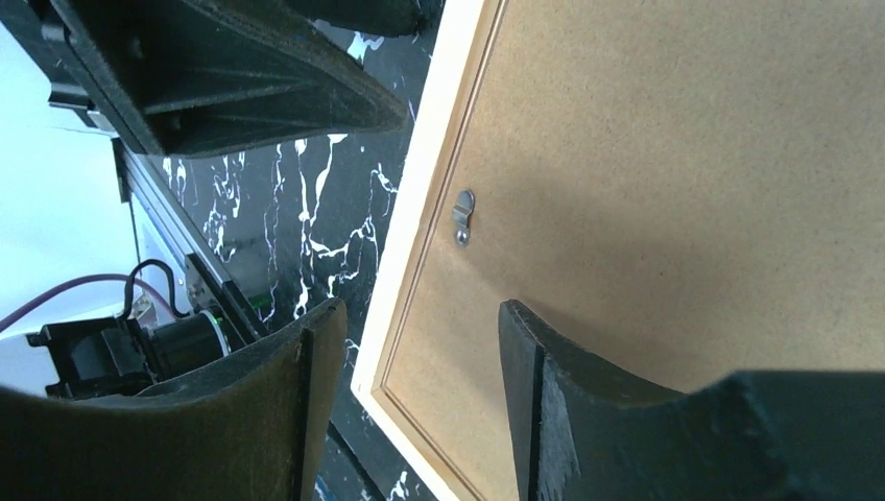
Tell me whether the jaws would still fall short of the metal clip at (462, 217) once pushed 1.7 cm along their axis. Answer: Yes.
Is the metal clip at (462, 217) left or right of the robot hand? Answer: Right.
